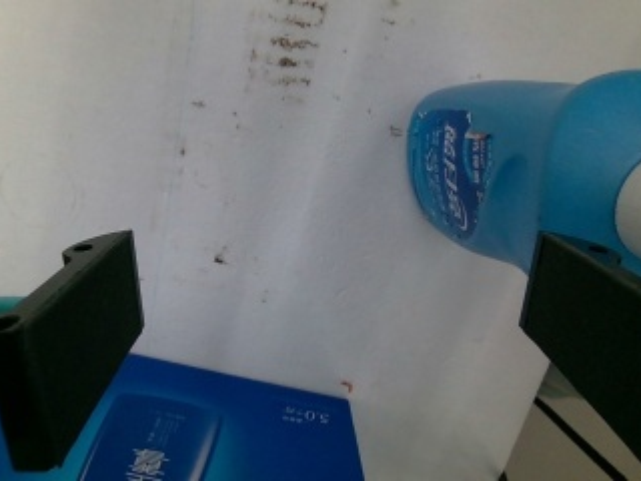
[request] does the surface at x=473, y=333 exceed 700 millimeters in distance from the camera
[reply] No
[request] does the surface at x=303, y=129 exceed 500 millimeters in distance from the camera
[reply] No
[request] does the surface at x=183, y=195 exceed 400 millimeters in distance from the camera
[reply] No
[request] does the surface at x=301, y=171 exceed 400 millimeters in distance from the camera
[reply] No
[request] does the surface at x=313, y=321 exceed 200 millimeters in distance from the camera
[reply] Yes
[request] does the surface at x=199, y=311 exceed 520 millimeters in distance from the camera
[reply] No
